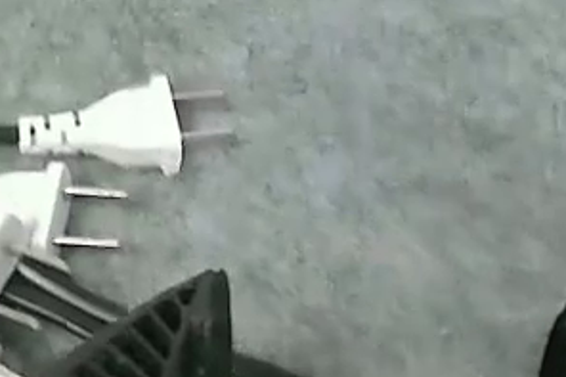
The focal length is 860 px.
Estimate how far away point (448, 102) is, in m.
0.237
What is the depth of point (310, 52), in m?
0.240
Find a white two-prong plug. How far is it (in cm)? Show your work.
Position in the image: (130, 129)
Edge pixels: (119, 163), (130, 86)
Apparent size = √((130 − 119)² + (163 − 86)²) = 78 px
True size ≈ 2.0 cm
Depth = focal length × true size ÷ apparent size = 860 × 2.0 ÷ 78 = 22.1 cm
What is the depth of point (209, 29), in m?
0.239
